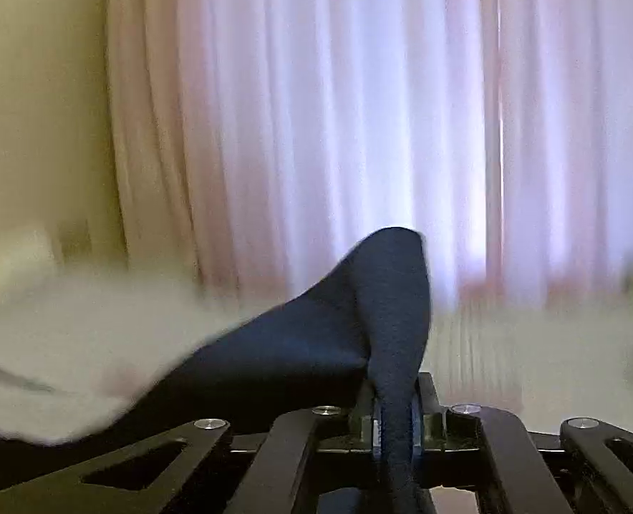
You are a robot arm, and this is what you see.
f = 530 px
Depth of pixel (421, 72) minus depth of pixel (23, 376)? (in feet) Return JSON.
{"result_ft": 1.5}
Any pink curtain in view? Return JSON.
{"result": true}
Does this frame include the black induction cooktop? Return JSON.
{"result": false}
